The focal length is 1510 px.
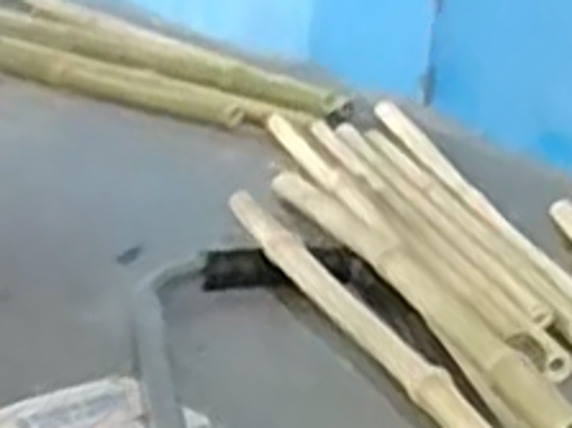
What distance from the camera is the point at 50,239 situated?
3.336 feet

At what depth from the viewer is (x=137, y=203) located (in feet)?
3.536

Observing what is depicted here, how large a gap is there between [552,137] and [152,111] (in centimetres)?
82.3

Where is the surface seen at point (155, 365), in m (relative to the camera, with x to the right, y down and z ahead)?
(-0.070, 0.083, 0.837)

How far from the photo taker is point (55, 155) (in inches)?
46.36

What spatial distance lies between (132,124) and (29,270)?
322mm

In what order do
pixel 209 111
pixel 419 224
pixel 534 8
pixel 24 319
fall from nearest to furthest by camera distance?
1. pixel 24 319
2. pixel 419 224
3. pixel 209 111
4. pixel 534 8

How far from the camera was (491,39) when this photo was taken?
204.0 cm

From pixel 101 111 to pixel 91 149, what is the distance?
0.102 meters

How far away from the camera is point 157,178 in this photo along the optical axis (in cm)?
112.9

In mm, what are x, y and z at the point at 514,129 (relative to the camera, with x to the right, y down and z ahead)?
(306, -115, 2023)

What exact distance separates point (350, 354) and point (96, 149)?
405mm

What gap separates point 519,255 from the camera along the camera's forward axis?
1.007 m

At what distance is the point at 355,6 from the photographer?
6.842 ft

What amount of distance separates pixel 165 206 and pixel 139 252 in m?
0.073

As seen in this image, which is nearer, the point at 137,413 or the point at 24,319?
the point at 137,413

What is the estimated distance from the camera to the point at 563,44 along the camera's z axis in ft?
6.482

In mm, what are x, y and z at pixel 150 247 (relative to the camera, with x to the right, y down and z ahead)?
(-87, 22, 1009)

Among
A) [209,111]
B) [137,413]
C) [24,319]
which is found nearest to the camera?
[137,413]

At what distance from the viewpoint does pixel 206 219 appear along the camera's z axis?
1.039 metres

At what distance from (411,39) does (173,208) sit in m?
1.080
